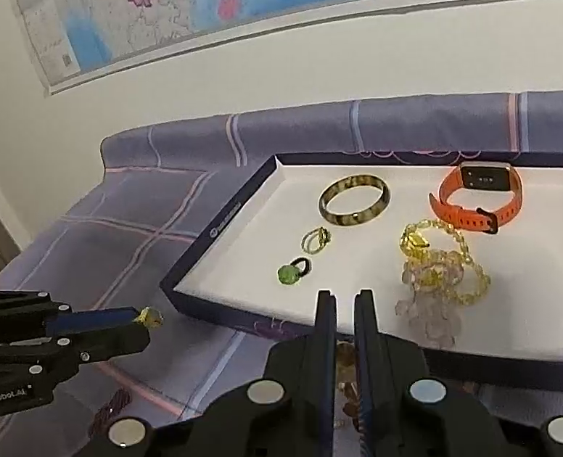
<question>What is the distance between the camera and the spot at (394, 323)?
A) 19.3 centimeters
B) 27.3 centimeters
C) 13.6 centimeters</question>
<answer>B</answer>
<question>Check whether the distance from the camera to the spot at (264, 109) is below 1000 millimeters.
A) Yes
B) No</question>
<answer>A</answer>
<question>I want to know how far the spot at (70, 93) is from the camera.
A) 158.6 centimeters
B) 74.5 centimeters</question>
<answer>B</answer>
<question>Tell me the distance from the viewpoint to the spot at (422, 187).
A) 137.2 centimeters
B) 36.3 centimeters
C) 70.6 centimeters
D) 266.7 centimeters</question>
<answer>B</answer>
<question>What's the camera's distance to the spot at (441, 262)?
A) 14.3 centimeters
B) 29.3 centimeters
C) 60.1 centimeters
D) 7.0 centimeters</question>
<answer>B</answer>
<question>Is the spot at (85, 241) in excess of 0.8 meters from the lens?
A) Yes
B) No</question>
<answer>B</answer>
